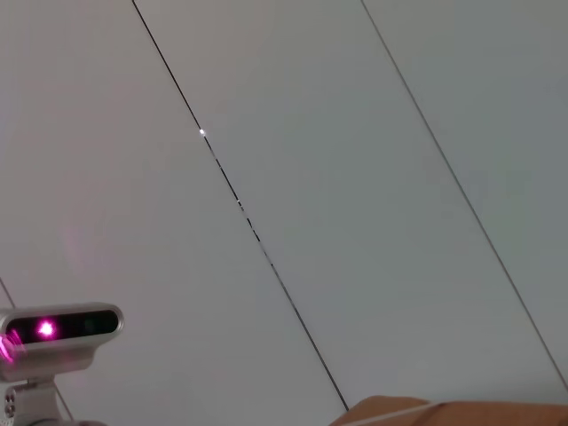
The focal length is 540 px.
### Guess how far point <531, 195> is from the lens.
60.7 centimeters

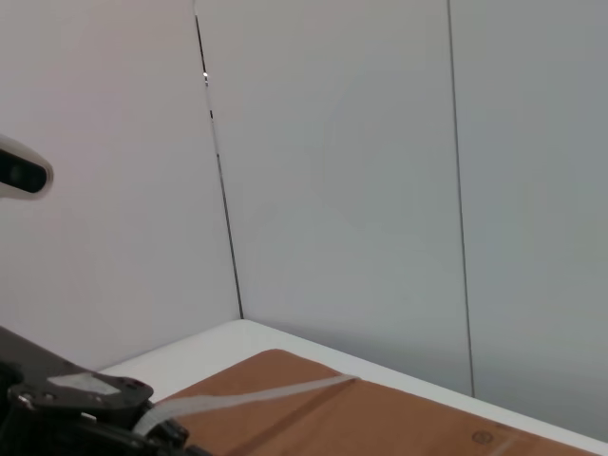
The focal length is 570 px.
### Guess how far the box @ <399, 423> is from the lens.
50.7 centimeters

